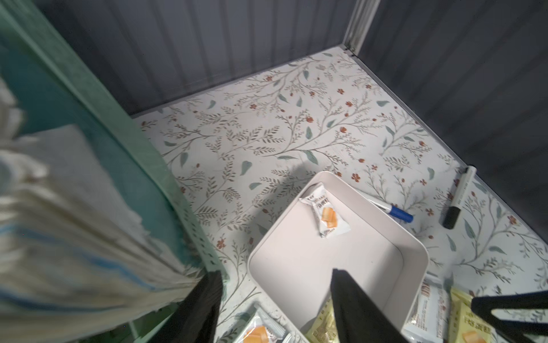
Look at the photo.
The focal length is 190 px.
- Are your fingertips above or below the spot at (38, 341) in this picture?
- above
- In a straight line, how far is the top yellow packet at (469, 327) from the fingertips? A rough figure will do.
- 35 centimetres
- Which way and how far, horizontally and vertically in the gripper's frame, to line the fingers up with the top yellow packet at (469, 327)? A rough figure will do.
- 27 centimetres to the right, then 21 centimetres down
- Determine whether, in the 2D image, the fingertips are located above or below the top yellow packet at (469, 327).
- above
